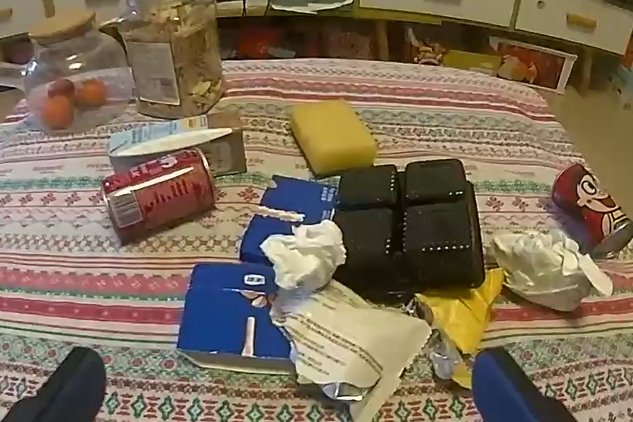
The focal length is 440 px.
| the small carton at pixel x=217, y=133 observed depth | 35.6 centimeters |
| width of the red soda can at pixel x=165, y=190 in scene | 5.3 centimeters |
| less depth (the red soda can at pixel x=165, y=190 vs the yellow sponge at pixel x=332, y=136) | the red soda can |
